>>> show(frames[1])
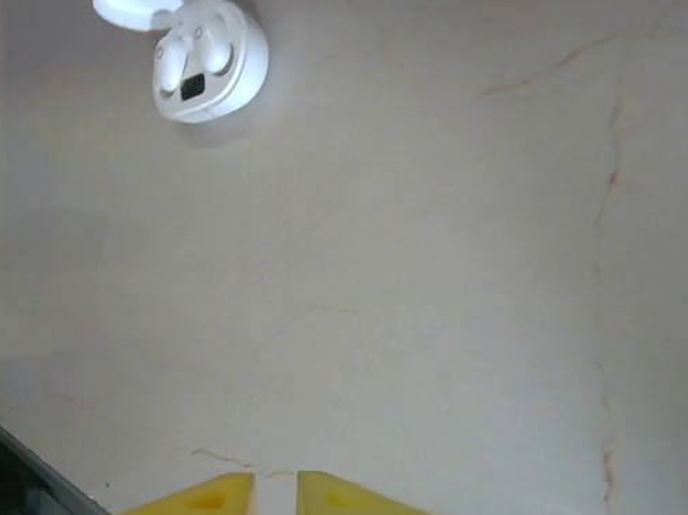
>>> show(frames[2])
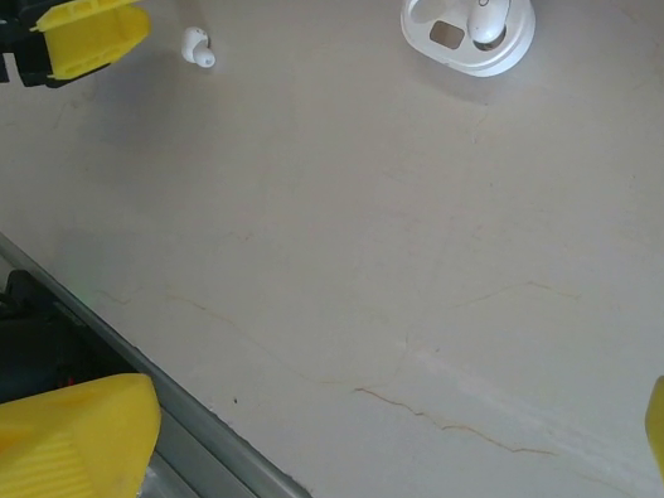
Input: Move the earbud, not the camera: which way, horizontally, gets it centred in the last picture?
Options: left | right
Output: left
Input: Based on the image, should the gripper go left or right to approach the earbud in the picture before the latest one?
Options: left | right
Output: left
